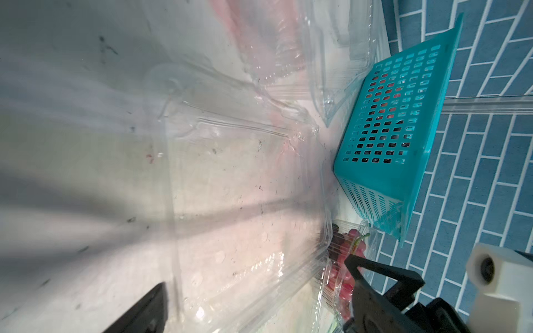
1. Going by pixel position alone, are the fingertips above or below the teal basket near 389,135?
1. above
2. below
2
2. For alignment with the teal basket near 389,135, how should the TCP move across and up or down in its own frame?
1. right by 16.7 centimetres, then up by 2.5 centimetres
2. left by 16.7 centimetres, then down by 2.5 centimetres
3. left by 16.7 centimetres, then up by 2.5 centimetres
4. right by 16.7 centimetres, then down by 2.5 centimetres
1
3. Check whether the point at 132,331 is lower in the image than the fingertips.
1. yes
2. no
1
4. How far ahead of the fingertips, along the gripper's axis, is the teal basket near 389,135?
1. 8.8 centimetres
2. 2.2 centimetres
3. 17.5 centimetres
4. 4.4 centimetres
3
